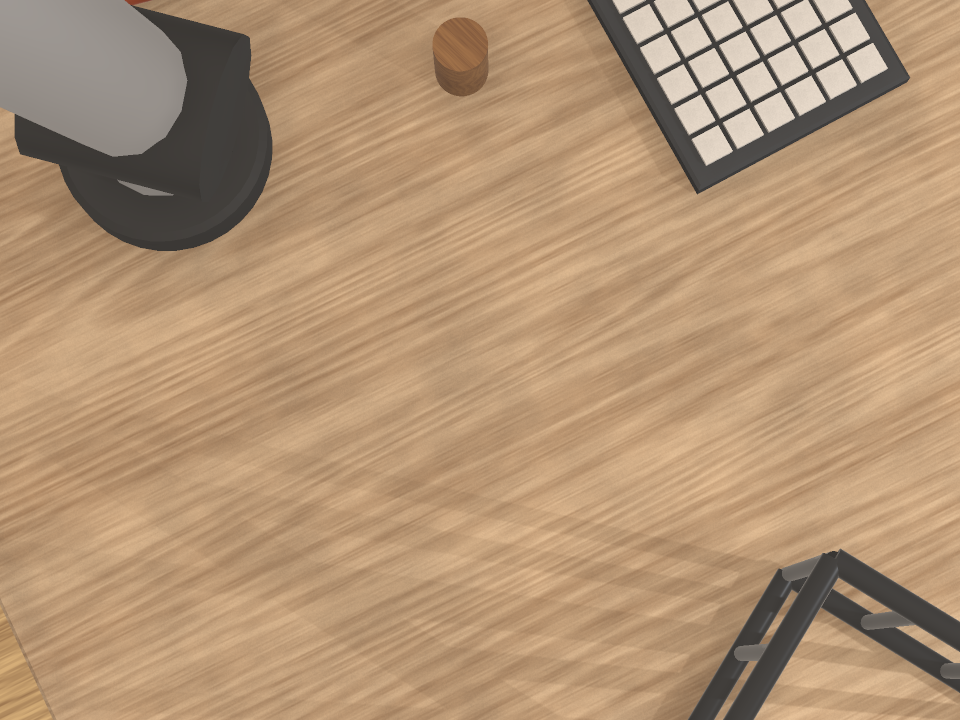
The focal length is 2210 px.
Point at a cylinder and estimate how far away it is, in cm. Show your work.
Location: (460, 56)
Opposite edges: (433, 56), (487, 56)
Span in the image = 487 - 433 = 54 px
Real span ≈ 2.8 cm
Distance = focal length * real span / span in the image = 2210 * 2.8 / 54 = 114.6 cm
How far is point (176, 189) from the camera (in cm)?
106.5
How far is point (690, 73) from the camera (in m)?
1.19
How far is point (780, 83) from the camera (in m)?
1.18
